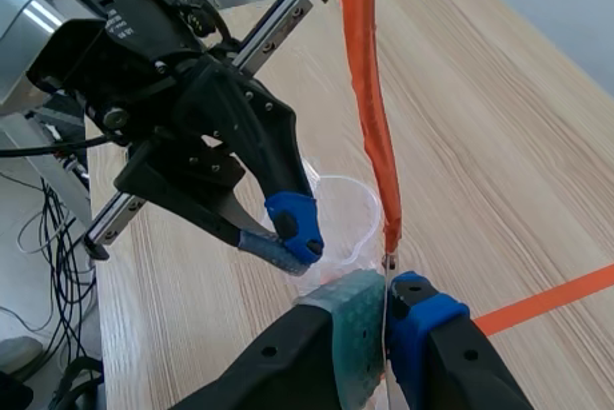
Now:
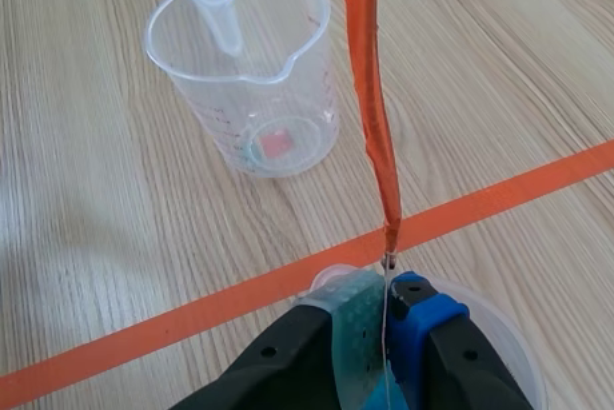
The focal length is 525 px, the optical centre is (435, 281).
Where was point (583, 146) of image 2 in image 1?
[550, 285]
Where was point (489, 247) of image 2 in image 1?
hidden
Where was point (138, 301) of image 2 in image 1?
hidden
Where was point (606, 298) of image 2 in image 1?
[561, 398]
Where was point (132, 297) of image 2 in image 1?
hidden
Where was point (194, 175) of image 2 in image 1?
[277, 303]
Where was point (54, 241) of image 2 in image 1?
[182, 350]
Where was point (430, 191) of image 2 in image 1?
hidden
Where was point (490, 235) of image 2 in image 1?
hidden
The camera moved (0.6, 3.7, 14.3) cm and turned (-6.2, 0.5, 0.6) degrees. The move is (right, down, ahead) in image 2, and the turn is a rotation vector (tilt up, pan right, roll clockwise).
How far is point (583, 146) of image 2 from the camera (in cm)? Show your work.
In image 1: (550, 285)
Lens distortion: small
Corrected for the turn = (550, 285) rotated by (6.2, -0.5, -0.6) degrees = (546, 227)
Parallax in y = 227 − 146 = 81 px
Pixels from centre = 227 − 281 = -54 px
Depth = (focal length × move down − pixels from centre × move ahead) / parallax = (525 × 3.7 − (-54) × 14.3) / 81 = (1942.5 − (-772.2)) / 81 = 2714.7 / 81 = 33.5 cm
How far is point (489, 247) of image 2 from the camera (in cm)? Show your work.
In image 1: hidden, so can't triangulate
Estimated depth ≈ 29.2 cm
